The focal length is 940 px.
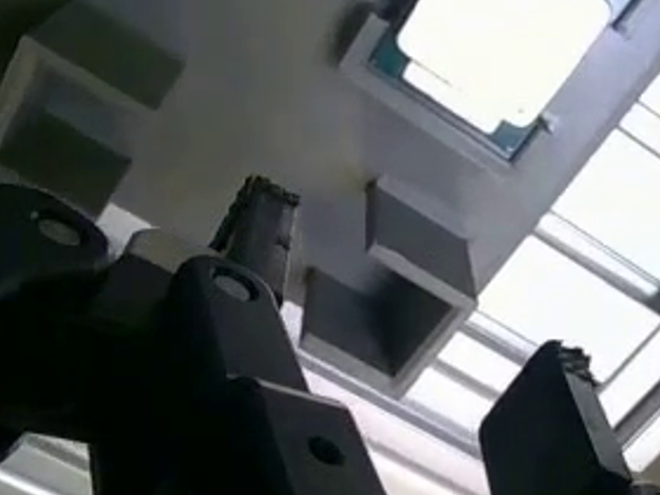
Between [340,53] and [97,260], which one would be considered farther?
[340,53]

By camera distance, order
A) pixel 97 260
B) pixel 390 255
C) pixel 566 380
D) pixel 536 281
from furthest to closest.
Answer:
pixel 536 281
pixel 390 255
pixel 566 380
pixel 97 260

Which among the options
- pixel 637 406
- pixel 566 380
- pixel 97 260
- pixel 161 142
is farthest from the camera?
pixel 637 406

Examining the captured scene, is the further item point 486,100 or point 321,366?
point 321,366

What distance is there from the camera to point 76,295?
10.4 cm

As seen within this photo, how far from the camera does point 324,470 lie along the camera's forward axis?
8.1 cm

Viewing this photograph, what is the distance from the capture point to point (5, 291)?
0.310 feet

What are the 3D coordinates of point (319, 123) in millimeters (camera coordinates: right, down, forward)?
(-3, -33, 261)

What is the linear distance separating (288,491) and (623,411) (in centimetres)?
25.6

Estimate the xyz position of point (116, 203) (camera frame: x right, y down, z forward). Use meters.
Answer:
(-0.061, -0.012, 0.275)

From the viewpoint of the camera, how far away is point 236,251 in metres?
0.127

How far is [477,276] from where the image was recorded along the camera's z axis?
280mm

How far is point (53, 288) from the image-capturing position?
0.331ft

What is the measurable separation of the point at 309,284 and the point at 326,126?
0.046m

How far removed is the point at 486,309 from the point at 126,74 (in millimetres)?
131

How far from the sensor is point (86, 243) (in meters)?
0.109

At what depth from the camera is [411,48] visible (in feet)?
0.774

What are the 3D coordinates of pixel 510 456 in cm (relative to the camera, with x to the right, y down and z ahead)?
(2.9, 3.3, 14.4)

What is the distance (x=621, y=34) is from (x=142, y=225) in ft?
0.473

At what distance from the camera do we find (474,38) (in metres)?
0.234

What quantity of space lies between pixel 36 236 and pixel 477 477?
24.8 cm

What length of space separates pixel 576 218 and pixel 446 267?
0.177 feet

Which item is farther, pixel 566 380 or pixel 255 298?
pixel 566 380
